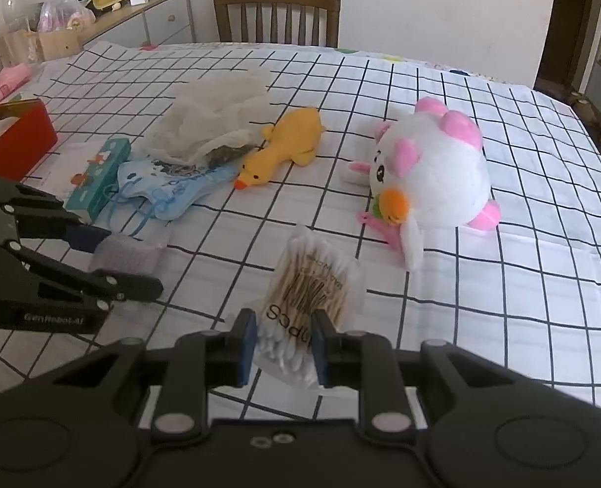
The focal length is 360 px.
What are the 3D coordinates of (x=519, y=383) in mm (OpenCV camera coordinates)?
(46, 29, 63)

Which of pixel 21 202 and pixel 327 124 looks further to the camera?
pixel 327 124

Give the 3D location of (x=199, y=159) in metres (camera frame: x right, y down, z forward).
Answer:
(-0.090, -0.076, 0.314)

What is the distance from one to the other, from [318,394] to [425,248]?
0.444 ft

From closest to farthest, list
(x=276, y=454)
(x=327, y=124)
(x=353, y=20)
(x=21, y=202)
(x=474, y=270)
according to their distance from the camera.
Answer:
(x=276, y=454) → (x=21, y=202) → (x=474, y=270) → (x=327, y=124) → (x=353, y=20)

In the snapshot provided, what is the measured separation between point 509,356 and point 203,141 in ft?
0.963

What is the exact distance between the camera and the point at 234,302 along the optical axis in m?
0.239

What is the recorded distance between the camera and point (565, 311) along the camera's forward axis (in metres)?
0.222

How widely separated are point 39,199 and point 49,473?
0.722ft

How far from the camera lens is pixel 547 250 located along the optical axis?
0.262 metres

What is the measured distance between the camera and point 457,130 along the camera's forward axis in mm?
213

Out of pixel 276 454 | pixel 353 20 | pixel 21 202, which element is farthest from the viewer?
pixel 353 20

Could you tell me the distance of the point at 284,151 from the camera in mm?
320

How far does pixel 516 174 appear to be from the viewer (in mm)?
330

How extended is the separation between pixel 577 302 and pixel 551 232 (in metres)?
0.076

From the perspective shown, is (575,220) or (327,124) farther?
(327,124)

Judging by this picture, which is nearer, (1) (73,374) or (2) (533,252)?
(1) (73,374)

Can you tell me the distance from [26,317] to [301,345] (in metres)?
0.127

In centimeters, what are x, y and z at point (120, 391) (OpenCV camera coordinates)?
(-3.6, 3.0, 6.4)

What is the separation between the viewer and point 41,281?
14.6 cm

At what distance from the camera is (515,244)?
0.875 ft

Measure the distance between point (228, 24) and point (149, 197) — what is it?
3.509 feet

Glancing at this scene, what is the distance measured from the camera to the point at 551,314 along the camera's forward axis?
222 mm
